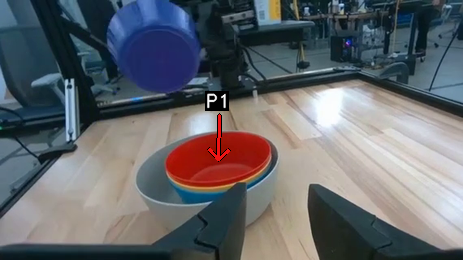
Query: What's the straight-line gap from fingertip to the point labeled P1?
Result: 23.9 cm
